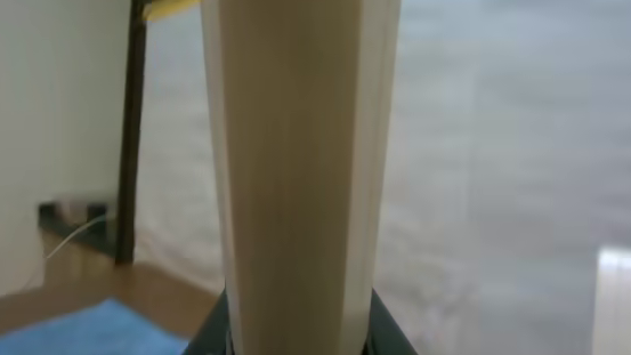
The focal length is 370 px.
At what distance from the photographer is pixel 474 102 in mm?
537

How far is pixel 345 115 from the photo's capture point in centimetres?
5.8

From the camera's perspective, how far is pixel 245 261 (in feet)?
0.218

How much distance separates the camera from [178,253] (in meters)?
0.921

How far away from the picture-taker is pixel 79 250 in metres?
1.466

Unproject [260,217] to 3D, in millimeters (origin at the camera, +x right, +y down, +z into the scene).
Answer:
(-9, 7, 64)

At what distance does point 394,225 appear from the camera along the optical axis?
0.600 metres

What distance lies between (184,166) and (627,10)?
842 mm

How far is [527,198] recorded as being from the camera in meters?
0.500

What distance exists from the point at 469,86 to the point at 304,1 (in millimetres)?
547

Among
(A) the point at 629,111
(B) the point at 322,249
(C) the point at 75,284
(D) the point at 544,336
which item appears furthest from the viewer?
(C) the point at 75,284

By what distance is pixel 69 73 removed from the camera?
182.8 centimetres

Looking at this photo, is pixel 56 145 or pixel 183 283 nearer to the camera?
pixel 183 283

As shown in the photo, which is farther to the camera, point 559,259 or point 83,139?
point 83,139

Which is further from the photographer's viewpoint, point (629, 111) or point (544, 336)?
point (544, 336)

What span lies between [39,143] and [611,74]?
212.3cm

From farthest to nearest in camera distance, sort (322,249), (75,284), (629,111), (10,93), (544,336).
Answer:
(10,93) → (75,284) → (544,336) → (629,111) → (322,249)

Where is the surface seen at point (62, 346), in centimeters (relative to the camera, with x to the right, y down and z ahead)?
(-41.5, 27.7, 58.8)

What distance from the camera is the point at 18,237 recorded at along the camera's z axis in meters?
1.682

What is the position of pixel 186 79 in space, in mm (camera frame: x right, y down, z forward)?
(-322, -245, 909)

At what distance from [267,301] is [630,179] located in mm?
527

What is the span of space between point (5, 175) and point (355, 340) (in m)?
2.124

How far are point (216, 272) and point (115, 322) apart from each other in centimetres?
22.8
